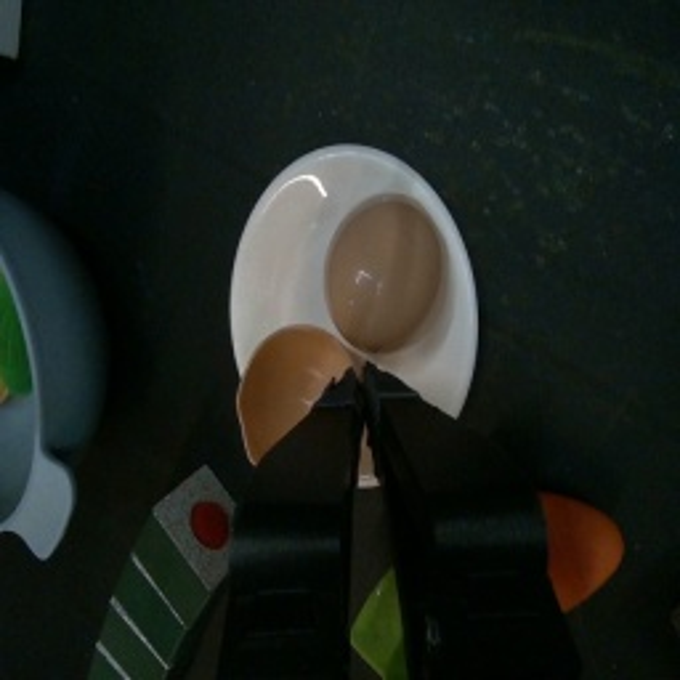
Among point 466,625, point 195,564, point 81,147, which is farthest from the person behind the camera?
point 81,147

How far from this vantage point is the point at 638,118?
5.21 inches

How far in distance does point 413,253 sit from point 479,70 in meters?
0.057

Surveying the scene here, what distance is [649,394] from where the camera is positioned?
5.53 inches

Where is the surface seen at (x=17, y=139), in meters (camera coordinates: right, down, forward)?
(-0.195, -0.091, 0.249)

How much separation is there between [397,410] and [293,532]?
4.5cm

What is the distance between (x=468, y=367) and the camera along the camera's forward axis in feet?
0.510

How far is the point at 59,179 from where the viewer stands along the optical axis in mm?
239

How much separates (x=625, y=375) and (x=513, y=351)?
36mm

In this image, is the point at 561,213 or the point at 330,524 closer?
the point at 330,524

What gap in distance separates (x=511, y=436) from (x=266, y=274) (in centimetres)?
11.2

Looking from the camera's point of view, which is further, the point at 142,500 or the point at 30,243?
the point at 142,500

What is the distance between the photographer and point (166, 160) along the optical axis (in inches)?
8.17

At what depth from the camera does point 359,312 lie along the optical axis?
14.3 centimetres

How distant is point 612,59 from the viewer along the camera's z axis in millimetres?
133

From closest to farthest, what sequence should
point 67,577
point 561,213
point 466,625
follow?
point 466,625, point 561,213, point 67,577

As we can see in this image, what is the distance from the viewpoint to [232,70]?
0.187 metres

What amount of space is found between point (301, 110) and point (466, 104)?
6.8 centimetres

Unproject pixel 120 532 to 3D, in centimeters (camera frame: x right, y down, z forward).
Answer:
(-13.5, 8.8, 25.5)

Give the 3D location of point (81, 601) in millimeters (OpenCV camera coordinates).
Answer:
(-175, 132, 280)

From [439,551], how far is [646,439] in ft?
0.374

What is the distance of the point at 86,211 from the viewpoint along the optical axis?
9.19 inches

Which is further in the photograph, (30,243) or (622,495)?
(30,243)
